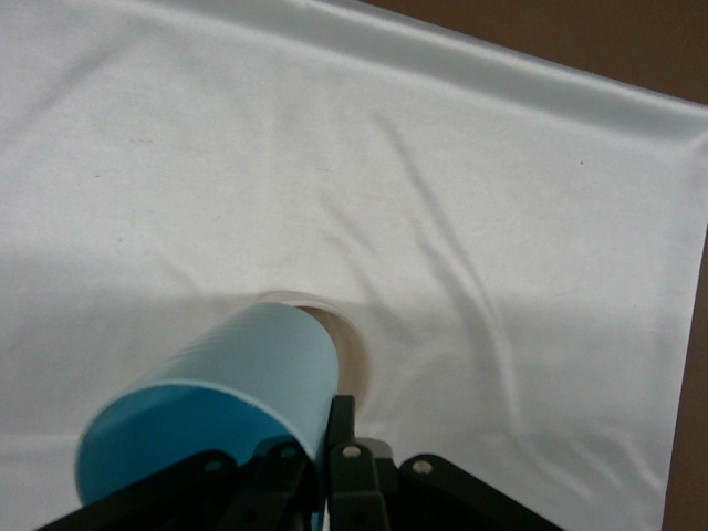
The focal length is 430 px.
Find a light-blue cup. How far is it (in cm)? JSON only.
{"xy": [257, 381], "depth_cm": 11.9}
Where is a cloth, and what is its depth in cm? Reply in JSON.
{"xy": [498, 205], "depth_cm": 37.0}
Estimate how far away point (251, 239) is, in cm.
32.4
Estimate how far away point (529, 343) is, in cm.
38.4
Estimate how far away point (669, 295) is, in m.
0.42
